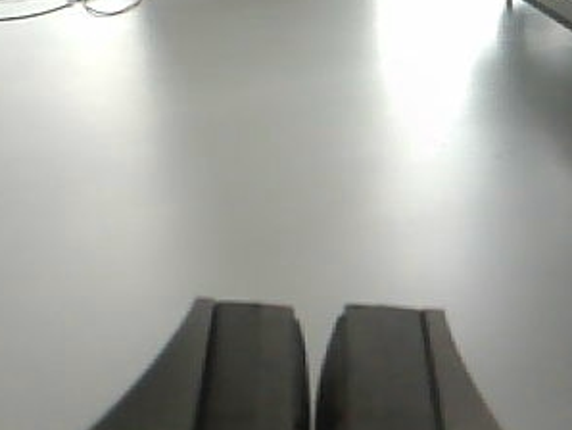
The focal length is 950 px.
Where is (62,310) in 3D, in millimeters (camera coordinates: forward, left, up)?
(1752, 408, -173)

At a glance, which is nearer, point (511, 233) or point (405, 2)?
point (511, 233)

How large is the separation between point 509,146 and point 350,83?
57.5 cm

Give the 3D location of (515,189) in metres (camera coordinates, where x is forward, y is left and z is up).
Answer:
(1.992, -0.482, 0.055)

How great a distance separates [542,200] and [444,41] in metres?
0.974

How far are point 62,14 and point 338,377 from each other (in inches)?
134.26

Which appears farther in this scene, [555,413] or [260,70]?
[260,70]

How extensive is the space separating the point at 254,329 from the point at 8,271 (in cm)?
184.6

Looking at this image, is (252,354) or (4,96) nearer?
(252,354)

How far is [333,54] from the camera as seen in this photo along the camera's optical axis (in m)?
2.767

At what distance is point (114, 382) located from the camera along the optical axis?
5.134 ft

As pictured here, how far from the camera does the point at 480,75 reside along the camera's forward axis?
2.538 meters

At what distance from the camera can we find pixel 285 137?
91.11 inches

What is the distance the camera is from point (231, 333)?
119 mm

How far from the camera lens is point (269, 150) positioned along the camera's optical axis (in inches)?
88.80

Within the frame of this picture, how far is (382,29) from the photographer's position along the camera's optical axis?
2936mm

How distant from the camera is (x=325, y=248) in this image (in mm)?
1853

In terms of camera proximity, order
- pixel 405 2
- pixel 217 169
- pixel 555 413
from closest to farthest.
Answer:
pixel 555 413, pixel 217 169, pixel 405 2

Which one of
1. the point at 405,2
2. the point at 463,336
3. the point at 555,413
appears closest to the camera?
the point at 555,413

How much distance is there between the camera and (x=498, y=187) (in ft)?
6.584

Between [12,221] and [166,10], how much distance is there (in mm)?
1445

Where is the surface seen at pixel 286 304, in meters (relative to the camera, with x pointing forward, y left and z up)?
(1.708, -0.002, -0.159)

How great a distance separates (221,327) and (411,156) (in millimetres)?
2068
